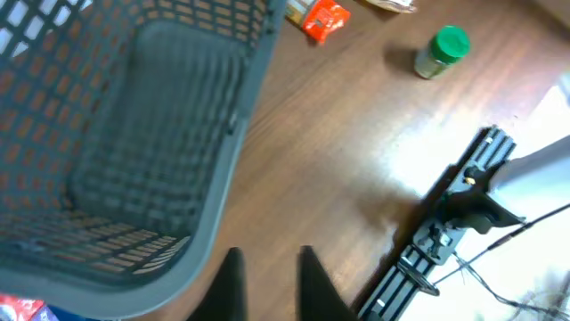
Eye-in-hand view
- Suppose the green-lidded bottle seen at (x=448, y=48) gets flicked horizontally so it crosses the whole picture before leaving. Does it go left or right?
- left
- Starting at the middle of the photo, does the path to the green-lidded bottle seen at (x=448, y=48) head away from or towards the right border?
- towards
